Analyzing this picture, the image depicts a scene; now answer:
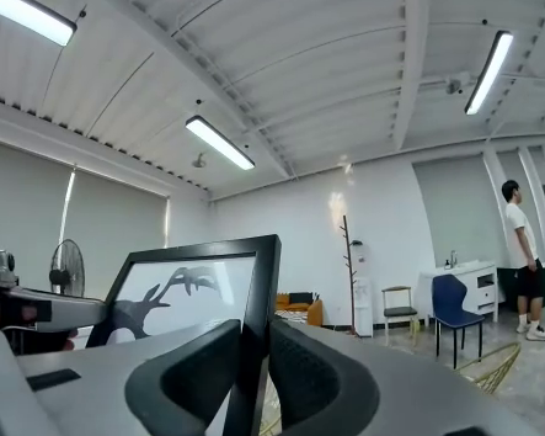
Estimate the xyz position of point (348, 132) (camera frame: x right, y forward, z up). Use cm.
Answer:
(113.9, 260.4, 127.0)

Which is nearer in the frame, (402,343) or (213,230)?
(402,343)

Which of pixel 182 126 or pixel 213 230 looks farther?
pixel 213 230

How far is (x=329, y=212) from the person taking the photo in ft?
10.374

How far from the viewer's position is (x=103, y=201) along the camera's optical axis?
224.7 centimetres

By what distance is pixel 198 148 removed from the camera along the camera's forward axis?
266.0 cm

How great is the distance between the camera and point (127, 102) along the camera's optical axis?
1579 mm

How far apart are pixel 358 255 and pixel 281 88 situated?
2487 mm

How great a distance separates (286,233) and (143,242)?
2.553 m

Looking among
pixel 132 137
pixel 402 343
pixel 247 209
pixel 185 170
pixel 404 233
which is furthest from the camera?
pixel 247 209

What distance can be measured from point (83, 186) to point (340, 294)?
4.283m

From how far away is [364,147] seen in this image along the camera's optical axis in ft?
9.694

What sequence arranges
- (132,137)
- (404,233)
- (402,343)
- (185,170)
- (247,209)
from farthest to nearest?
1. (247,209)
2. (185,170)
3. (404,233)
4. (132,137)
5. (402,343)

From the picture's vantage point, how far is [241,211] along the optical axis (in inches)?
155.77

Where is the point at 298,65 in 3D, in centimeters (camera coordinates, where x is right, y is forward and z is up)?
(27.6, 157.0, 148.2)

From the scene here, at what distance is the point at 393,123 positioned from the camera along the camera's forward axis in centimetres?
237.6

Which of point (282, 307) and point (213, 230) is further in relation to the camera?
point (213, 230)

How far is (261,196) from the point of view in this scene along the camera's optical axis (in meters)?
3.829

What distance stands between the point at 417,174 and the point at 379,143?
0.806 m

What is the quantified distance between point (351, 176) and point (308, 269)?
1.746m

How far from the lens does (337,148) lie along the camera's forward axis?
2.990m

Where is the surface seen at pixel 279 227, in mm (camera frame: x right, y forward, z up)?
(140, 3497, -171)

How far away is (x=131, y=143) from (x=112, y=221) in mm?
1235
